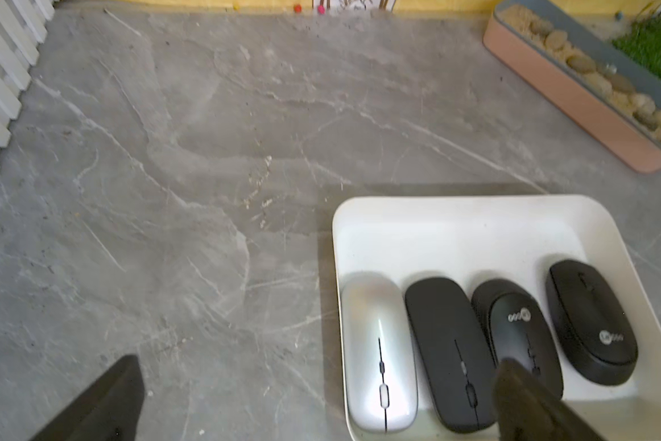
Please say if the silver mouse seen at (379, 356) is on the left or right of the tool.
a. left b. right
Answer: b
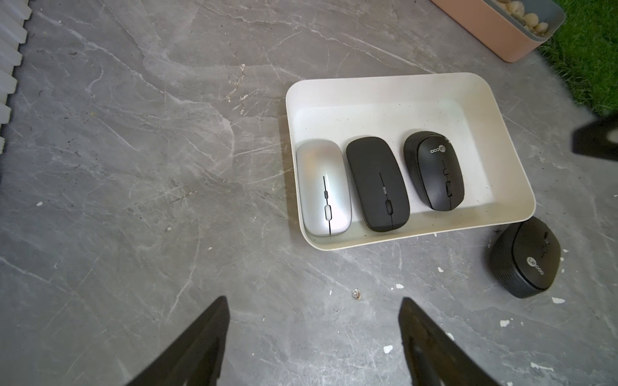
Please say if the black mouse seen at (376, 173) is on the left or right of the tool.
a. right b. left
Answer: a
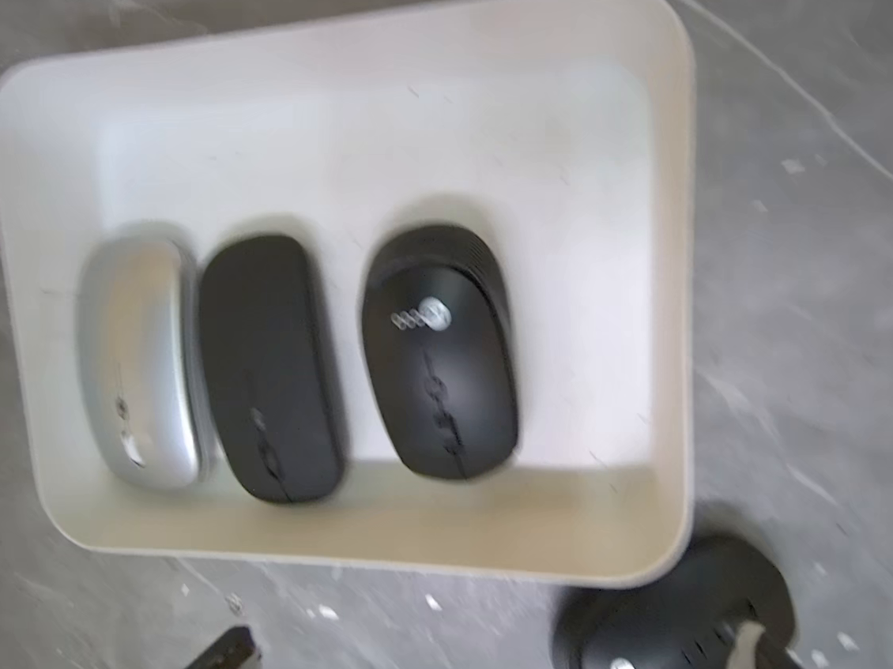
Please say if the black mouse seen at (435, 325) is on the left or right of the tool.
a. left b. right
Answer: a
